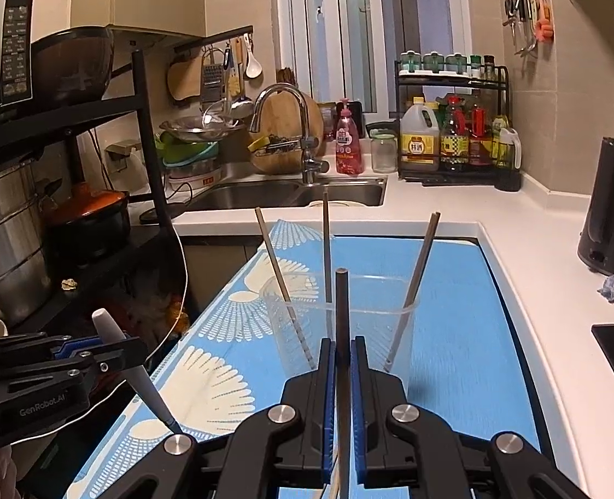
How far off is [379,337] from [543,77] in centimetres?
86.4

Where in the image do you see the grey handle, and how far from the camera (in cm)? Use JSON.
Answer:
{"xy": [143, 386], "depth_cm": 19.9}

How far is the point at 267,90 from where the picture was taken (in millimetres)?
1008

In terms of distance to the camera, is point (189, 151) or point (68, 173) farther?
point (189, 151)

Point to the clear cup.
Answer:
(367, 334)

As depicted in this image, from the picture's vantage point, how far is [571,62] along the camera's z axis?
1.783ft

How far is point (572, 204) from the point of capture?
2.251 feet

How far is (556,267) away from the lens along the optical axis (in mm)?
479

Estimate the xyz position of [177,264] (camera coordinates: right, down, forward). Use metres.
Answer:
(-0.382, 0.040, 0.936)

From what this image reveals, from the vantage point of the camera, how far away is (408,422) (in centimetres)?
7.1

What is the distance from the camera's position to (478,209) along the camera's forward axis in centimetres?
77.0

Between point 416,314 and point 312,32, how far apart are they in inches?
50.03

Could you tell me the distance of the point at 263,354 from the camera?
1.533 ft

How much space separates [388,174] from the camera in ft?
3.85

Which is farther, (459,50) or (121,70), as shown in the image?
(459,50)

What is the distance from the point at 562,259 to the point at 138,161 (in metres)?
1.39

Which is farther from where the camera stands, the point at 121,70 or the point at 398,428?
the point at 121,70

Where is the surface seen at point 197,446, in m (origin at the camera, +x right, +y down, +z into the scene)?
(-0.027, 0.046, 0.067)

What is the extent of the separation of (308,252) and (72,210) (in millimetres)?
591
